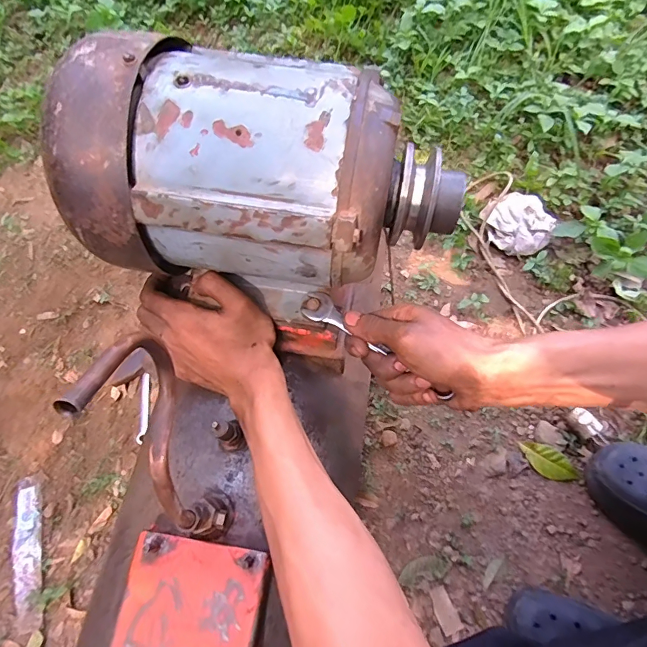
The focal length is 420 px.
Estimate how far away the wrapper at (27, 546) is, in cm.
61.1
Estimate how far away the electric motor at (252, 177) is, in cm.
31.5
